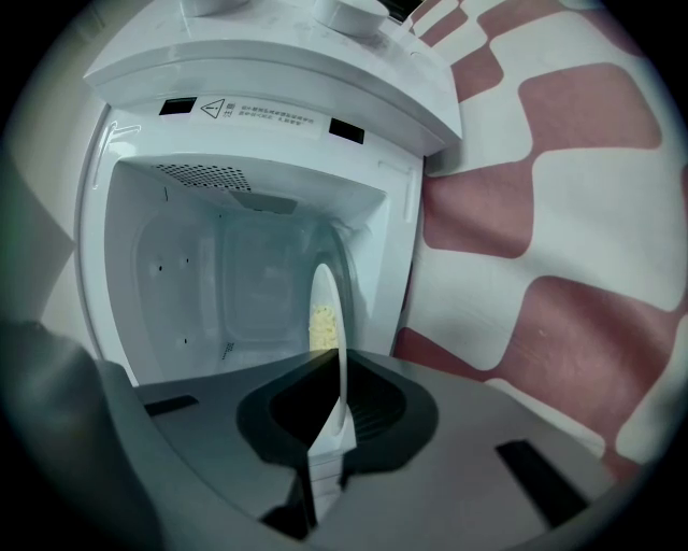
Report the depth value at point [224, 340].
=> Approximately 28 cm.
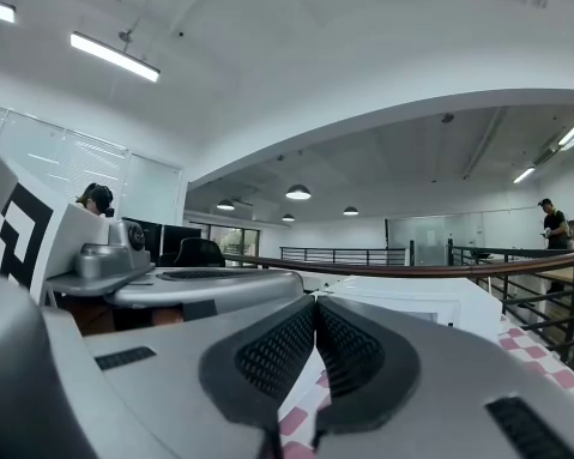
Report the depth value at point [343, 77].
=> Approximately 132 cm.
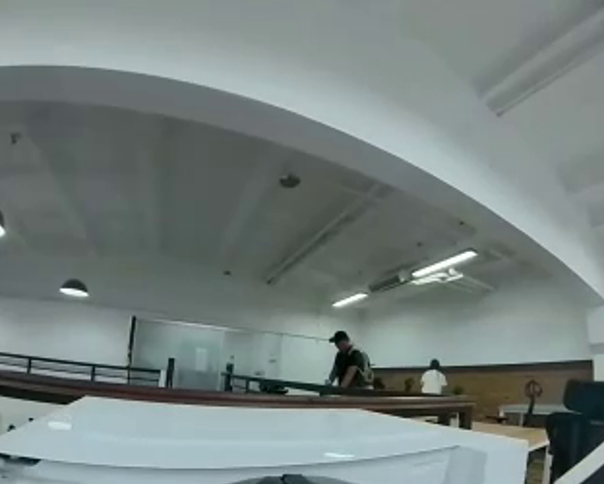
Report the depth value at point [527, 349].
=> Approximately 377 cm.
